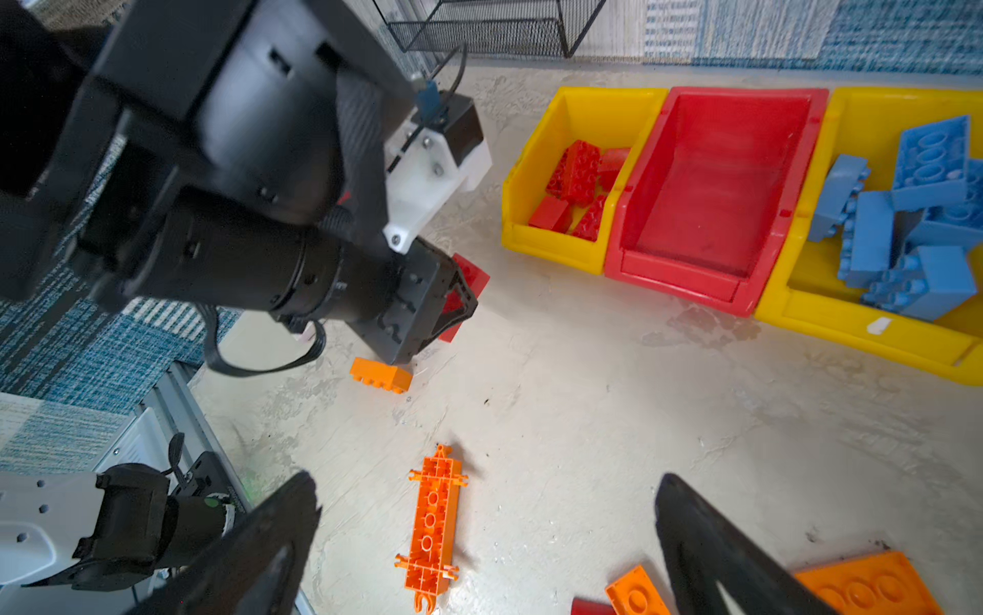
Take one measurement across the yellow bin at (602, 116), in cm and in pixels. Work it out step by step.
True span ~ 18.5 cm
Edge pixels: (542, 257), (604, 88)
Span in the image = sqrt((604 - 542)**2 + (257 - 88)**2) = 180 px
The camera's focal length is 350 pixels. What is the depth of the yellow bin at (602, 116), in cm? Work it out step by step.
Depth = focal length * true span / span in the image = 350 * 18.5 / 180 = 36.0 cm
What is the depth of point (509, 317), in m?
0.39
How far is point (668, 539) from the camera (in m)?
0.09
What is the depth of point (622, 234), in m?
0.32
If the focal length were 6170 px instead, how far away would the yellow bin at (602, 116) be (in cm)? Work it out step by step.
Depth = focal length * true span / span in the image = 6170 * 18.5 / 180 = 634.1 cm
